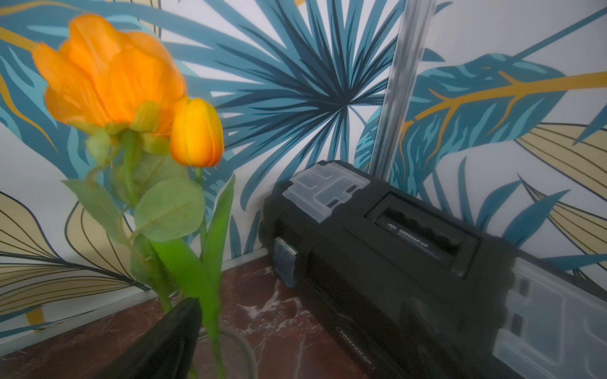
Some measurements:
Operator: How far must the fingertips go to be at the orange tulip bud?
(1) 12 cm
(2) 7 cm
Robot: 1
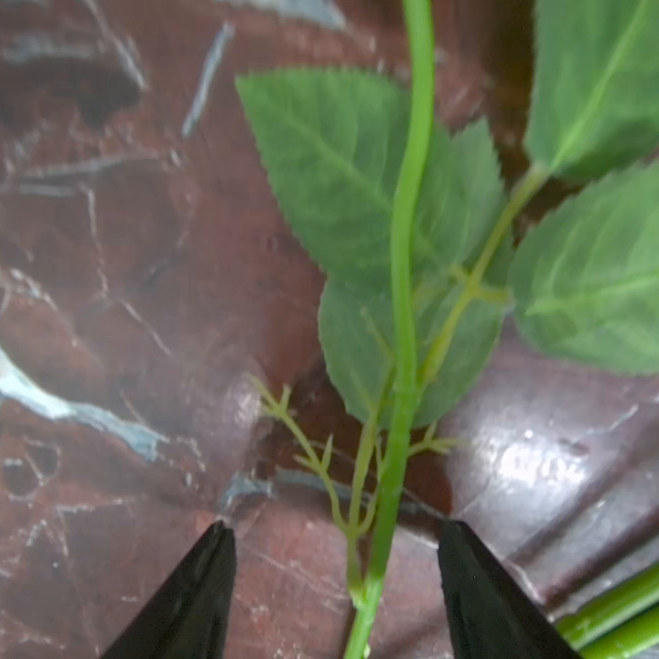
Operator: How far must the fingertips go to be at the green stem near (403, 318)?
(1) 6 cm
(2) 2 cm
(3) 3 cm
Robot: 1
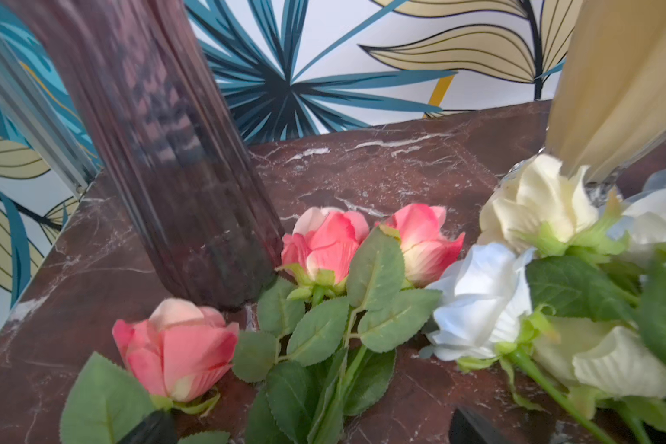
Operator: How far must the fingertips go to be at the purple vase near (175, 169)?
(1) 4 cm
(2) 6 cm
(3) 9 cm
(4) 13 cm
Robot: 4
